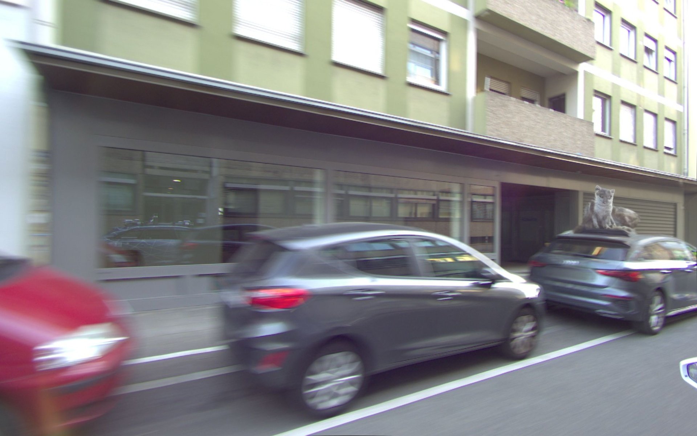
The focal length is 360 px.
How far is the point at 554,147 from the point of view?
8.88 m

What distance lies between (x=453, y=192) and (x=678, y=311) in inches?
186

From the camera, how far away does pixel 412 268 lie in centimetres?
335

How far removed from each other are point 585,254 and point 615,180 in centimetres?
965

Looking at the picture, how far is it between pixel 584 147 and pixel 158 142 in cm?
1156

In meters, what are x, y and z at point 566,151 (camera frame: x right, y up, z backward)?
(5.52, 1.70, -9.15)

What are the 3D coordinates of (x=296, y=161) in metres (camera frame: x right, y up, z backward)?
(-1.01, 1.04, -6.54)

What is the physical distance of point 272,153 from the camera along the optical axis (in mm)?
6356

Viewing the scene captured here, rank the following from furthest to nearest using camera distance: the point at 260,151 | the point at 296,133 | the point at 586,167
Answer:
the point at 586,167 > the point at 296,133 > the point at 260,151

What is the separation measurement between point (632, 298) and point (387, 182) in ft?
31.7

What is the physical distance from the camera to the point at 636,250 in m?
5.31

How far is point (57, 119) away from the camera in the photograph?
4.78 metres

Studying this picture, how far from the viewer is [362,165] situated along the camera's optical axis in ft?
24.1

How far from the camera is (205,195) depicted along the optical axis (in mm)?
10680

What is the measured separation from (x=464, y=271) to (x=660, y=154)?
53.9 ft

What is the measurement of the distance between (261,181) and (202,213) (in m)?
2.02

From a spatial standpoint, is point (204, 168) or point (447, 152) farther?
point (204, 168)

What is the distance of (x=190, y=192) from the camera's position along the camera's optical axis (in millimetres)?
10470

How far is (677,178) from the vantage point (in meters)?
13.3

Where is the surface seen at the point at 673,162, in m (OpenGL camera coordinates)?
(14.15, 2.43, -15.67)

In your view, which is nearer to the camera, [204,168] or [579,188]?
[204,168]

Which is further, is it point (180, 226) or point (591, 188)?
point (591, 188)

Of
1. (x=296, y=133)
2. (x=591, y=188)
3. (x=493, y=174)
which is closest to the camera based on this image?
(x=296, y=133)
